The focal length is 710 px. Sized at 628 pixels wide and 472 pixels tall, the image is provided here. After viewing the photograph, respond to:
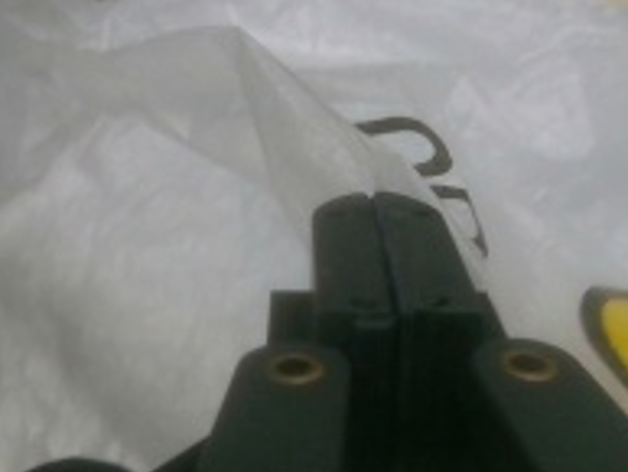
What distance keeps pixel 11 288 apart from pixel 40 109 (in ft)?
0.249

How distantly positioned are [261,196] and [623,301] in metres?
0.128

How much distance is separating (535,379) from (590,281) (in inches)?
7.44

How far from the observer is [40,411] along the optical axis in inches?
7.75

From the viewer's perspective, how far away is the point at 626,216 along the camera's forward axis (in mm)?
260

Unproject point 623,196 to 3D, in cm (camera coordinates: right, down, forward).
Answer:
(11.6, -1.5, 26.5)

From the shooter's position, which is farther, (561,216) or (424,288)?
(561,216)

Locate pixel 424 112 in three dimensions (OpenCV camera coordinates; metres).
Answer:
(0.045, -0.050, 0.286)

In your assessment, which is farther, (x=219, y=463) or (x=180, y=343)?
(x=180, y=343)

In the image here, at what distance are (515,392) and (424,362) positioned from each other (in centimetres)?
1.4

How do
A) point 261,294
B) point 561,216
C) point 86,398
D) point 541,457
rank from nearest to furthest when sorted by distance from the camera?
1. point 541,457
2. point 86,398
3. point 261,294
4. point 561,216

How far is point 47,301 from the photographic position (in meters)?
0.218

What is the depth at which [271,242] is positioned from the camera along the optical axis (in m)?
0.241

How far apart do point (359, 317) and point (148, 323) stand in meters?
0.149

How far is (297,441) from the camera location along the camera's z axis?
0.202ft

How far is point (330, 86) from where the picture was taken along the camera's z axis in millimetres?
291

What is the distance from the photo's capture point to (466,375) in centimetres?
7.2

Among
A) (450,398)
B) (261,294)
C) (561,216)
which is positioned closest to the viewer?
(450,398)

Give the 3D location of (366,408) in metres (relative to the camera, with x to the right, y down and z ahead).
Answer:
(0.006, 0.019, 0.080)

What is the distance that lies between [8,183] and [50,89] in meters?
0.042

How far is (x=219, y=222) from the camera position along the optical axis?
24.4 cm

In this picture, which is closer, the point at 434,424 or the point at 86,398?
the point at 434,424

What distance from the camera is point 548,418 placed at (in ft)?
0.208
